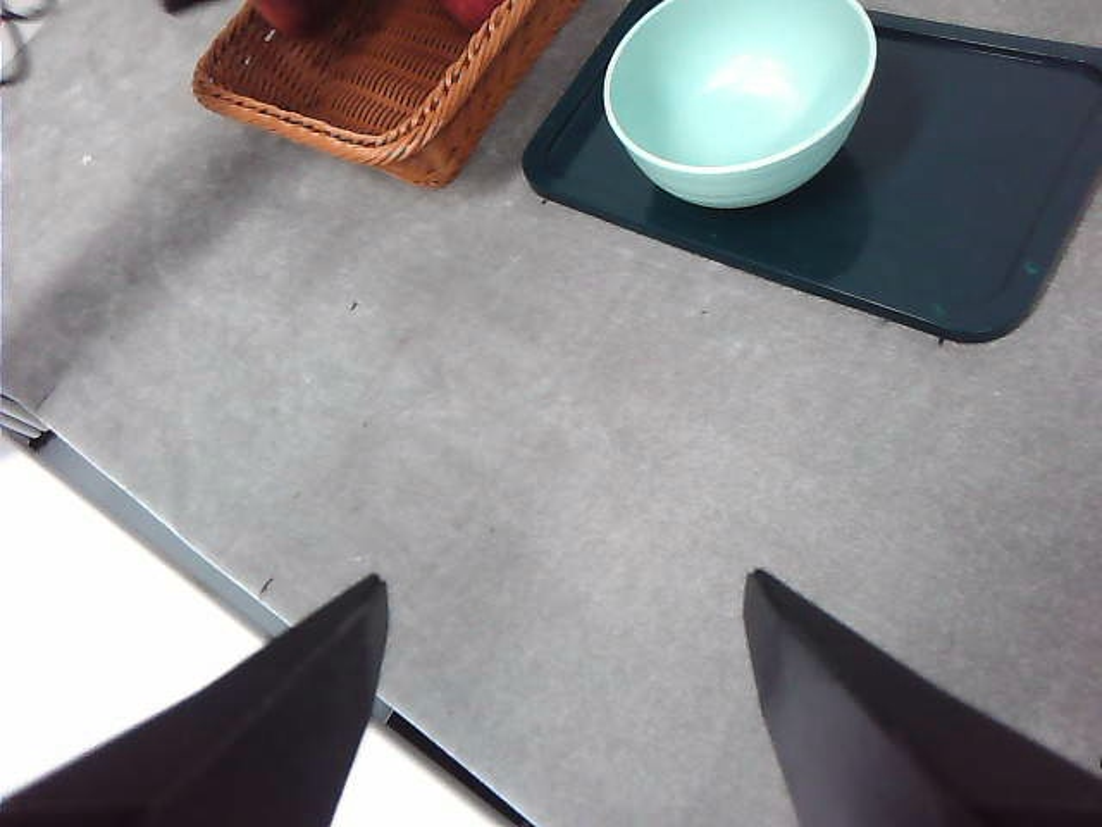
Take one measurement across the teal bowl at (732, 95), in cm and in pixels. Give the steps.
Real size ≈ 11.2 cm
Edges: (605, 104), (861, 104)
Size in the image = 861 − 605 = 256 px
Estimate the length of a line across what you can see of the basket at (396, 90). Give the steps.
Real size ≈ 18.6 cm
Edges: (195, 93), (508, 93)
Size in the image = 508 − 195 = 313 px
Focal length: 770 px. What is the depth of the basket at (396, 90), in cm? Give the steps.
Distance = focal length × real size ÷ size in the image = 770 × 18.6 ÷ 313 = 45.8 cm
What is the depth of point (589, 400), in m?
0.369
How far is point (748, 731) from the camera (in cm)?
29.2
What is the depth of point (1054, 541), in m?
0.288
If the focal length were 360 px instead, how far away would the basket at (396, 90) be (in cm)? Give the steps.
Distance = focal length × real size ÷ size in the image = 360 × 18.6 ÷ 313 = 21.4 cm
